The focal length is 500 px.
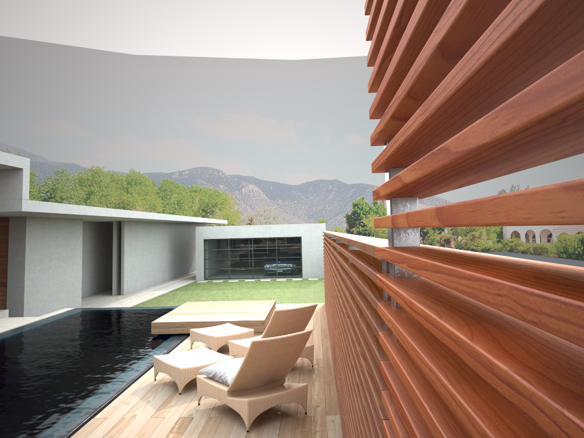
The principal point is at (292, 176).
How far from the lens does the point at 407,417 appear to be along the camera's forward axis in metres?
1.07

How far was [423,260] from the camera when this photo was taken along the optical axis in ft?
2.82

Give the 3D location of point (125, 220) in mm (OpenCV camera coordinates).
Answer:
(-6660, 1746, 20121)

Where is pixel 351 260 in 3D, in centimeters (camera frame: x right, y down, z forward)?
(31, 43, 259)

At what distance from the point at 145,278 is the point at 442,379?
23.5 metres

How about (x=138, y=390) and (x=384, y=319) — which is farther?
(x=138, y=390)

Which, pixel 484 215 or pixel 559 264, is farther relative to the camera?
pixel 559 264

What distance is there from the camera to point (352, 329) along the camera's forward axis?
2.86m

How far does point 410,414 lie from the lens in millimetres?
1078

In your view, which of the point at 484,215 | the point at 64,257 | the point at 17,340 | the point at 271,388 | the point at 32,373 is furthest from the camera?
the point at 64,257

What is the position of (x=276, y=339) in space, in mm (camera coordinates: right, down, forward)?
(-139, 1500, 4641)

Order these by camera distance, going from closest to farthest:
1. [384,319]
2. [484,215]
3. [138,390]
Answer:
[484,215], [384,319], [138,390]

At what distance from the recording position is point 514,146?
55cm

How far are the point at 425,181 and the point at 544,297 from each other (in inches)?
21.4

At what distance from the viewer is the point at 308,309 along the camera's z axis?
256 inches

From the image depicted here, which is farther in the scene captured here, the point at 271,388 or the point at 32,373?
the point at 32,373

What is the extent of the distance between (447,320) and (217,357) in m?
5.82

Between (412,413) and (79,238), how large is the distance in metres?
17.2

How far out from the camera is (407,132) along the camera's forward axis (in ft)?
3.17

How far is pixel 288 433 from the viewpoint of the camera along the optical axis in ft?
14.6

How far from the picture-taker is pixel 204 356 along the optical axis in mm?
6239

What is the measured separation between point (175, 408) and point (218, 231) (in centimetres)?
2130

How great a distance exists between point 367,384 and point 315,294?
57.1ft
